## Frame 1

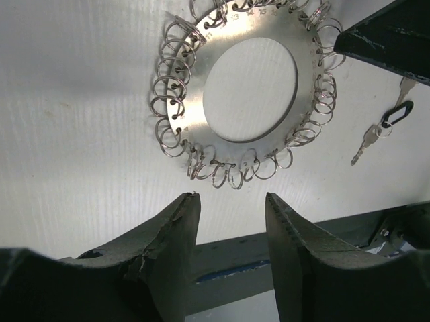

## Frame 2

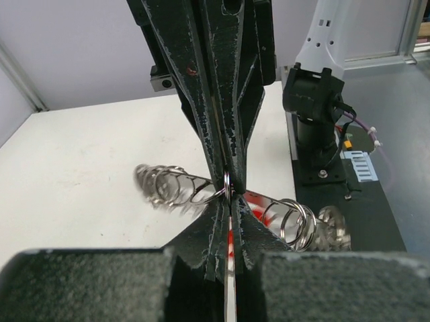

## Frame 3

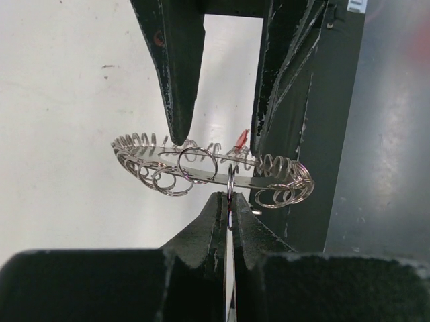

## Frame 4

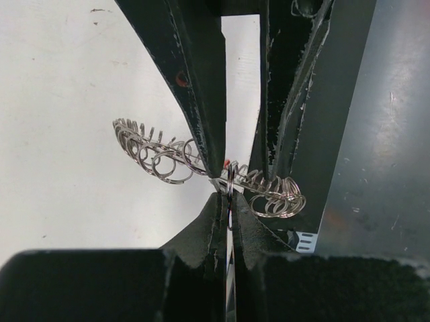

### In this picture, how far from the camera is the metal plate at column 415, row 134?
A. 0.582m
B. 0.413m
B

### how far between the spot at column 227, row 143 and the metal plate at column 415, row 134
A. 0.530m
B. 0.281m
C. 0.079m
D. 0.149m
B

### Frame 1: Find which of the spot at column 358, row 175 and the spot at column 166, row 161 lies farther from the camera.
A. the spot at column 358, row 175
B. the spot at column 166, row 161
A

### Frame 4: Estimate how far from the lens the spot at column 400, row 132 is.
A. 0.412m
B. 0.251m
A

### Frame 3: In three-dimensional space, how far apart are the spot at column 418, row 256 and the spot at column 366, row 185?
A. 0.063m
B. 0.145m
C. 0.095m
B

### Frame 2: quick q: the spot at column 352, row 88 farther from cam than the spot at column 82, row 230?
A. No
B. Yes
B

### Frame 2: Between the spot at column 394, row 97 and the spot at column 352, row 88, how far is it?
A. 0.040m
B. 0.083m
B

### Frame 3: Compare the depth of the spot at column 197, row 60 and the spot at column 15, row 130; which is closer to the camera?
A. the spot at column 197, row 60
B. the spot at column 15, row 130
A

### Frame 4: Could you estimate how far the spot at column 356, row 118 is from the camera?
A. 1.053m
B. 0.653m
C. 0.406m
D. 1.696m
C

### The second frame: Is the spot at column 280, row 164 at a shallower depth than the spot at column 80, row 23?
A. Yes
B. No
A

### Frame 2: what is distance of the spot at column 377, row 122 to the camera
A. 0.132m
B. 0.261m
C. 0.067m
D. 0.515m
D

